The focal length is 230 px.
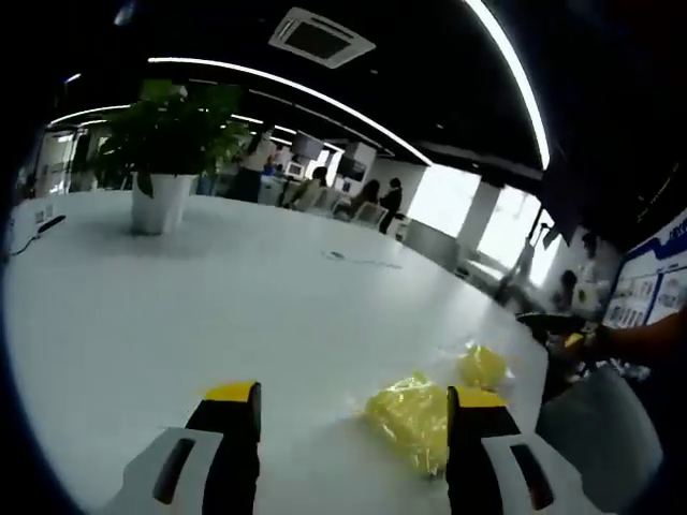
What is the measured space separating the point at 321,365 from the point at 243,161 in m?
2.763

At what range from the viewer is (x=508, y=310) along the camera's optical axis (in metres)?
0.834

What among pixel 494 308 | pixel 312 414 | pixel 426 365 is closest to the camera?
pixel 312 414

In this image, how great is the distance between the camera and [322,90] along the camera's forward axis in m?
3.100

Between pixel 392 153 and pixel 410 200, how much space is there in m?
1.784

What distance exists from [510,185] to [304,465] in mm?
5881

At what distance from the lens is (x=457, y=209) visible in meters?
4.965

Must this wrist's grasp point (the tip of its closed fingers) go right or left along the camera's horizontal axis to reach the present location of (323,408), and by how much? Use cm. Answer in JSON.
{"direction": "left", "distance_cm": 2.6}

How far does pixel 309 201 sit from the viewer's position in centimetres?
270.0

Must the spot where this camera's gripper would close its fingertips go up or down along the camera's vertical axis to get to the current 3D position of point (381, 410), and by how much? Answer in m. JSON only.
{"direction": "down", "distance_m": 0.052}

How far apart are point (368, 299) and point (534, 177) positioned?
4499 mm

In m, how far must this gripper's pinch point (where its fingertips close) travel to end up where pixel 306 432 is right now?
0.085

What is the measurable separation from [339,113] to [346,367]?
18.505 feet

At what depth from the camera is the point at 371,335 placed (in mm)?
322

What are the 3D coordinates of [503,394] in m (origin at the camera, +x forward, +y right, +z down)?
(0.275, 0.239, 0.184)

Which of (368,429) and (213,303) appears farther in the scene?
(213,303)

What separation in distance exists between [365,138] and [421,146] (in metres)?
1.861

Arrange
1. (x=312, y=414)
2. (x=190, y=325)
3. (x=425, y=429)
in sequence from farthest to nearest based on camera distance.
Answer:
1. (x=190, y=325)
2. (x=312, y=414)
3. (x=425, y=429)

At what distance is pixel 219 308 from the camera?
9.55 inches

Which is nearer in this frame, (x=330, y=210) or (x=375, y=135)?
(x=330, y=210)

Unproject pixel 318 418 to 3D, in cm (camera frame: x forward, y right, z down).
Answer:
(16.8, -3.2, 11.9)

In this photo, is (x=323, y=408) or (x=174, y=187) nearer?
(x=323, y=408)

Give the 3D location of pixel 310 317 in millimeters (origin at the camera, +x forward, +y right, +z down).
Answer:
(308, -62, 51)

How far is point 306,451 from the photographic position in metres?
0.135

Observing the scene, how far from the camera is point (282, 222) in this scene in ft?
2.469

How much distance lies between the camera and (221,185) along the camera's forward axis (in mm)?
2459

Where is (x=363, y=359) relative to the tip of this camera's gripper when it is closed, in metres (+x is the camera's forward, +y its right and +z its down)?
(0.140, 0.012, 0.046)
